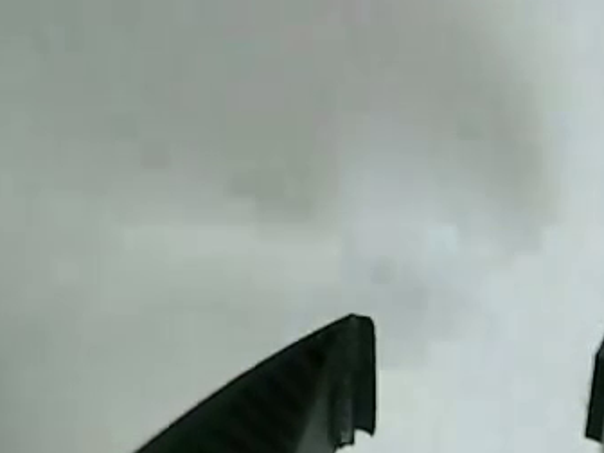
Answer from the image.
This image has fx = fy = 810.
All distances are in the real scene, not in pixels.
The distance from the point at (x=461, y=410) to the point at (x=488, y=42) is 7 cm.
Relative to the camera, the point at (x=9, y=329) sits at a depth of 15 cm.
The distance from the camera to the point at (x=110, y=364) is 15 cm.
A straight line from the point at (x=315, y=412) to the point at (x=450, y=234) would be 5 cm long.
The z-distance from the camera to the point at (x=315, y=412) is 11 cm.
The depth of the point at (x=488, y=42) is 14 cm.
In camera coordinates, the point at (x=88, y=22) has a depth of 14 cm.
